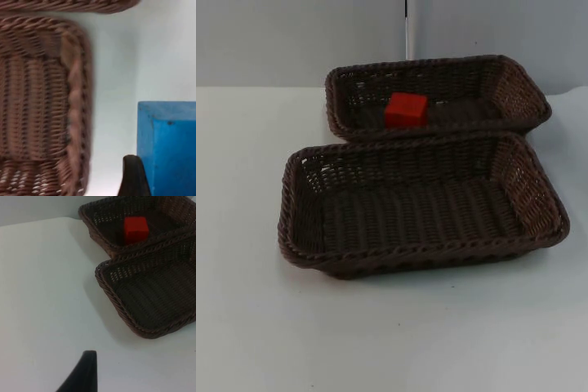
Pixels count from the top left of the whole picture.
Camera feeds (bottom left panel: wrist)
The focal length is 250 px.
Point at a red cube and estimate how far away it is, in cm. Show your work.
Position in the image: (136, 228)
Edges: (124, 230), (148, 229)
Apparent size = √((148 - 124)² + (230 - 229)²) = 24 px
Physical size ≈ 5.5 cm
Depth = focal length · physical size / apparent size = 250 · 5.5 / 24 = 57.3 cm
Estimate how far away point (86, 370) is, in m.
0.09
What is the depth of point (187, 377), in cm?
43.4
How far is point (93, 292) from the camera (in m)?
0.54
